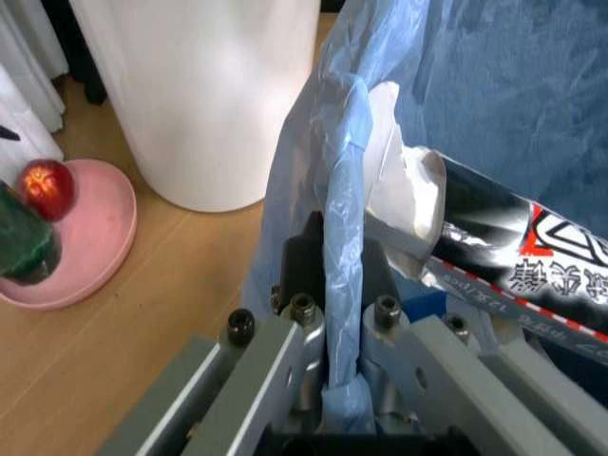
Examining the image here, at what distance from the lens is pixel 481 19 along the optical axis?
0.494 feet

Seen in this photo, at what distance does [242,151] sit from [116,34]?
0.186 m

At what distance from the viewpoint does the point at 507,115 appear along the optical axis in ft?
0.555

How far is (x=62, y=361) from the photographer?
425 mm

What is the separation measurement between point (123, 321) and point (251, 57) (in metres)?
0.339

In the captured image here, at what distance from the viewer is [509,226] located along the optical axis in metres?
0.111

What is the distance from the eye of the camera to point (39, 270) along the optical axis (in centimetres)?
45.1

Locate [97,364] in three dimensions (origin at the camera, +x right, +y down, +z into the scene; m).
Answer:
(-0.285, 0.141, 0.428)

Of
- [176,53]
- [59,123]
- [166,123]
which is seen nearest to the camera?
[176,53]

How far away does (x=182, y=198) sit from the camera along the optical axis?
52.3 cm

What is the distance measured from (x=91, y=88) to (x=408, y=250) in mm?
728

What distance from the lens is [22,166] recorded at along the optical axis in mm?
459

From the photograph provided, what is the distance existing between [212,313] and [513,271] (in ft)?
1.405

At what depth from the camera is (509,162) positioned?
7.05 inches

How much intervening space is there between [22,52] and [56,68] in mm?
123

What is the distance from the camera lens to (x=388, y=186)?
115 mm

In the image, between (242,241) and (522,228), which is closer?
(522,228)

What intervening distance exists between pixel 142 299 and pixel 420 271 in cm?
46.0

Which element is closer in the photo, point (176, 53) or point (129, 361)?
point (176, 53)

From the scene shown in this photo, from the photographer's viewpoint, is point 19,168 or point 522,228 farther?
point 19,168

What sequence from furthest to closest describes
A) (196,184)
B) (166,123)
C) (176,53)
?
1. (196,184)
2. (166,123)
3. (176,53)

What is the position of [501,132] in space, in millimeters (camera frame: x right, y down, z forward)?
(113, -41, 173)

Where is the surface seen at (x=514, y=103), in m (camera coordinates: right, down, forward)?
(0.115, -0.051, 0.166)
